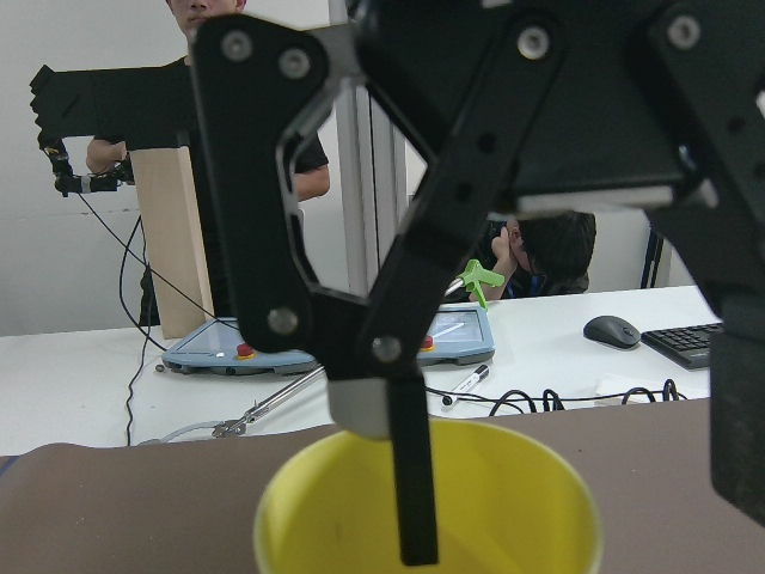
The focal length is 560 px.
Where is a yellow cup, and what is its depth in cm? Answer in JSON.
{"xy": [516, 513], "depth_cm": 14.6}
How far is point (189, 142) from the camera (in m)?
1.131
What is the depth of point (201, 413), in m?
0.881
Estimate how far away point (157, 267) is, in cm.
116.1
